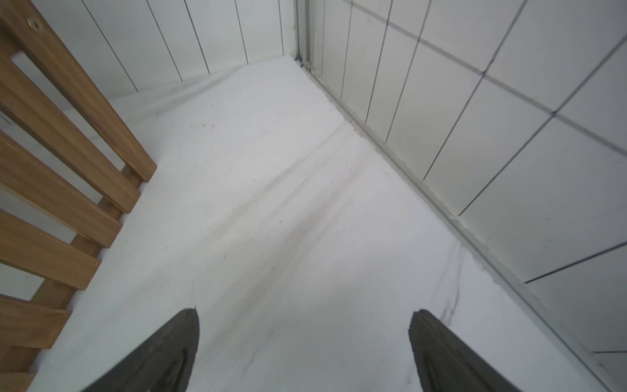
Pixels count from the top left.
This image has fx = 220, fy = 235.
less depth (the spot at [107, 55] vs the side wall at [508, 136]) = the side wall at [508, 136]
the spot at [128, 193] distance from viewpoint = 220 mm
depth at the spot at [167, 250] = 204 mm
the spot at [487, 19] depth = 190 mm
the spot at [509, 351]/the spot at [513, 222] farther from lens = the spot at [513, 222]
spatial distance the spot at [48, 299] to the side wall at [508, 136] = 406 mm
